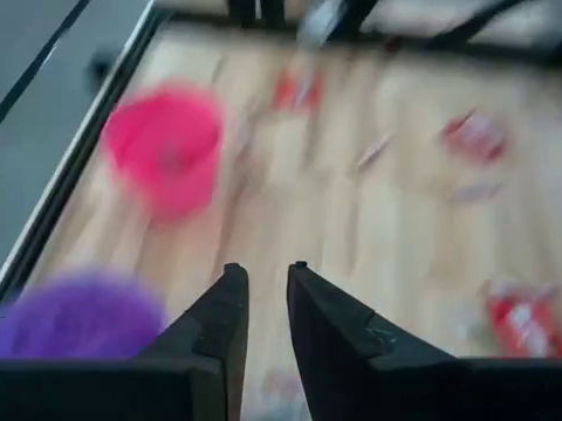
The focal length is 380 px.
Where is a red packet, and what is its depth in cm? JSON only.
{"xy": [526, 323], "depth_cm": 43.5}
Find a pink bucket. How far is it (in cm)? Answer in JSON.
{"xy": [162, 132], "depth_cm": 53.4}
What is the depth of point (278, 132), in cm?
59.6
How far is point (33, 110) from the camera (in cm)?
183.4
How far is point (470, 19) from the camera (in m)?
0.608
